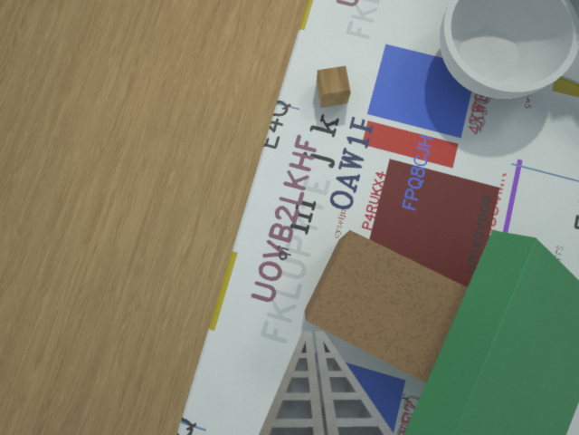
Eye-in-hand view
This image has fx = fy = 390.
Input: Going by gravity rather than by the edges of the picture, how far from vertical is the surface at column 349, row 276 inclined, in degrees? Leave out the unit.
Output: 90
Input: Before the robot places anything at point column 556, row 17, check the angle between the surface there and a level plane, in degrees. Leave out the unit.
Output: 80
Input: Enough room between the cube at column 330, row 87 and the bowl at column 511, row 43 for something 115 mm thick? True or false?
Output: false
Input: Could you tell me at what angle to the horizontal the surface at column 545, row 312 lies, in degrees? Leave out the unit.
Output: 35
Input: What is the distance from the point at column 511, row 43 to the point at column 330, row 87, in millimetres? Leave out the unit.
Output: 147
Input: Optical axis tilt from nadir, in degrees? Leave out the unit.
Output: 8
